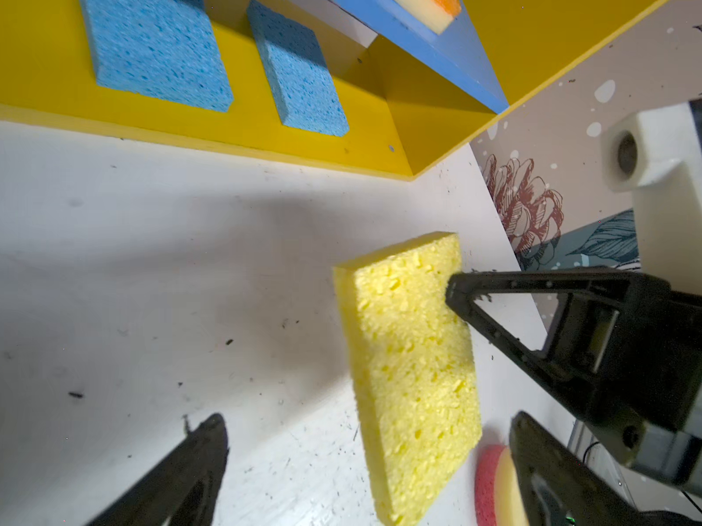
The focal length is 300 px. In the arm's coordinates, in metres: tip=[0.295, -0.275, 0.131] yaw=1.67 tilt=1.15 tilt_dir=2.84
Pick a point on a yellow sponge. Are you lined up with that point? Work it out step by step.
Yellow sponge: at (413, 365)
Going straight down, the gripper lands at: (226, 435)
Gap right in the image ≈ 0.045 m
Gap up in the image ≈ 0.027 m
Image right, in the arm's axes = (cos(yaw), sin(yaw)) = (cos(1.67), sin(1.67)) = (-0.099, 0.995)
Image up, in the arm's axes = (-sin(yaw), cos(yaw)) = (-0.995, -0.099)
Move = gap right × image right + gap up × image up = 0.045 × (-0.099, 0.995) + 0.027 × (-0.995, -0.099) = (-0.031, 0.042) m
New position = tip + move = (0.295, -0.275) + (-0.031, 0.042) = (0.264, -0.233) m
Distance to move = √((-0.031)² + 0.042²) = 0.052 m
Lined up (within 0.02 m)? 0.052 ≥ 0.02, so no
